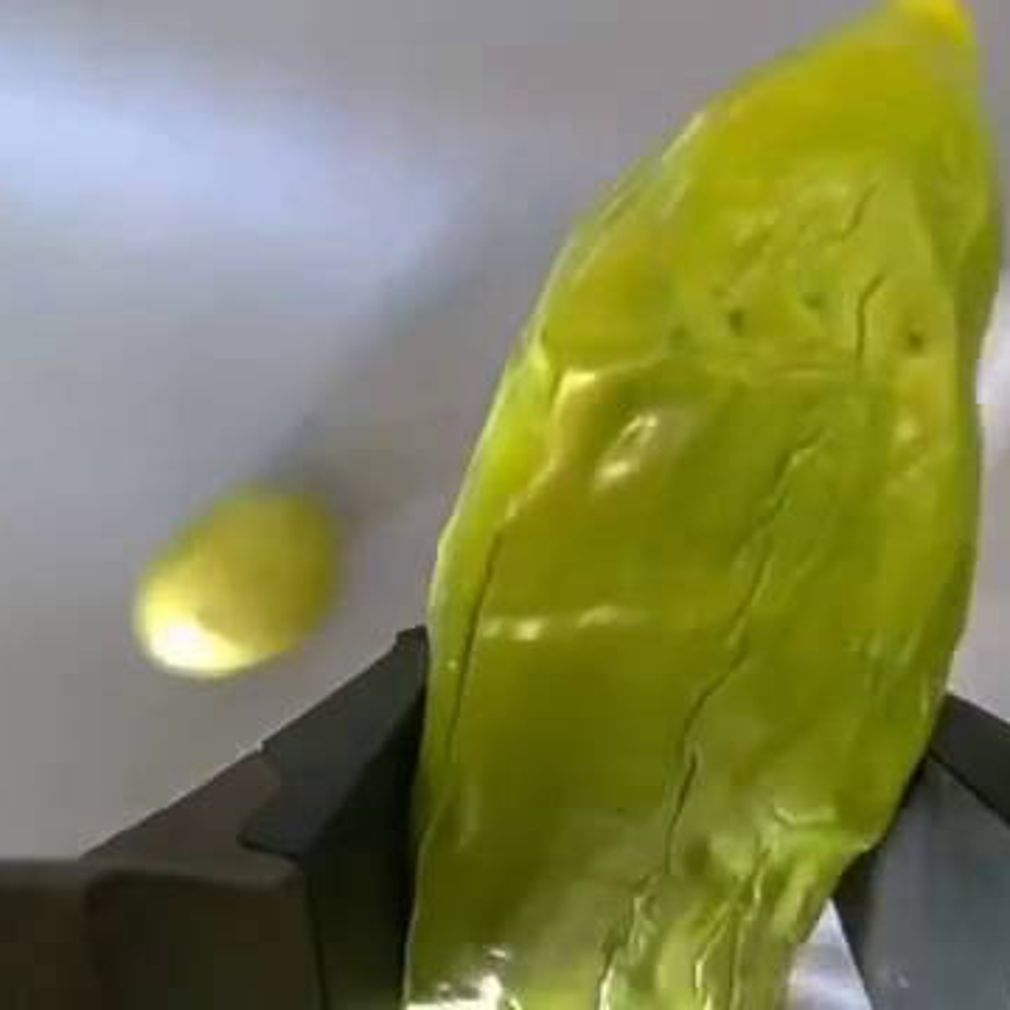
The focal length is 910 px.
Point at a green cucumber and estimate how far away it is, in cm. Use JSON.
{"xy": [711, 565], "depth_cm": 6.7}
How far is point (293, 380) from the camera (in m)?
0.266
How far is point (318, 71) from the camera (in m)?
0.248
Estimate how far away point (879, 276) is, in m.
0.068
